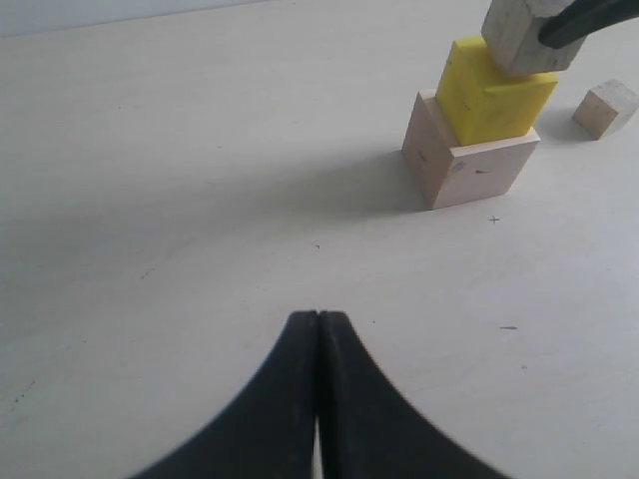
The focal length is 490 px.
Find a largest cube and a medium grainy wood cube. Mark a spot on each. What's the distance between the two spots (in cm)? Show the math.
Largest cube: at (455, 175), depth ≈ 42.3 cm
Medium grainy wood cube: at (611, 104), depth ≈ 49.8 cm
Gap in the image plane ≈ 19.2 cm
Depth gap = 49.8 − 42.3 = 7.5 cm
Total distance = √(gap in the image plane² + depth gap²) = √(19.2² + 7.5²) = 20.6 cm
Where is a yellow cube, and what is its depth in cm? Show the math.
Pixel: (489, 105)
Edge pixels: (442, 76), (533, 121)
Size in pixels = √((533 − 442)² + (121 − 76)²) = 102 px
Real size ≈ 8.1 cm
Depth = focal length × real size ÷ size in pixels = 490 × 8.1 ÷ 102 = 38.9 cm
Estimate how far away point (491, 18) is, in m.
0.344
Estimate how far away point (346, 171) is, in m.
0.488
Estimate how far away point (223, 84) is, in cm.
55.0
